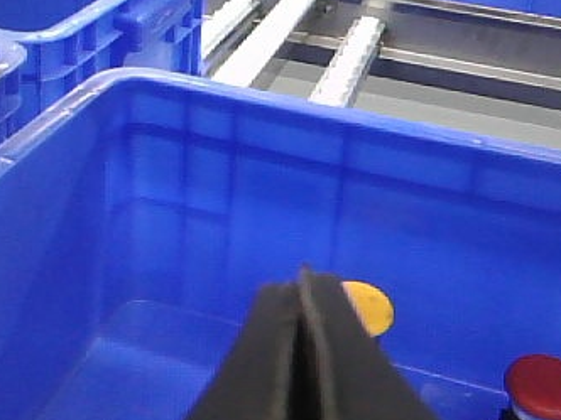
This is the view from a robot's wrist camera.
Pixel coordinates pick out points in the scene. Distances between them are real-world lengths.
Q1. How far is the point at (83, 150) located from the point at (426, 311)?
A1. Around 207 mm, point to point.

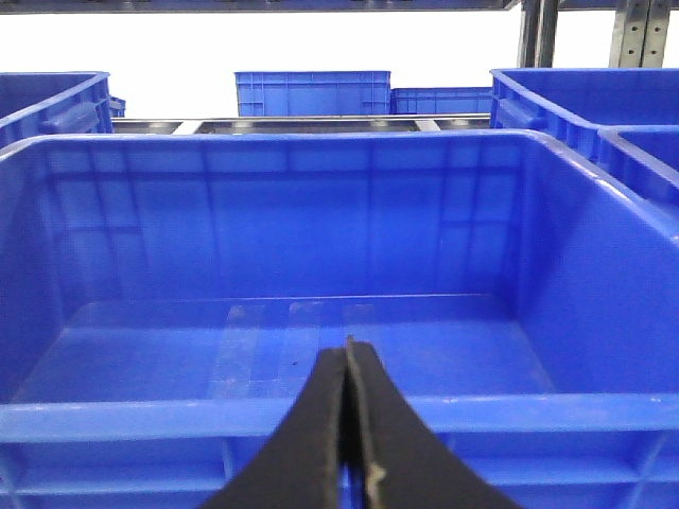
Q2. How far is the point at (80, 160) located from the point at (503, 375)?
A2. Around 371 mm, point to point.

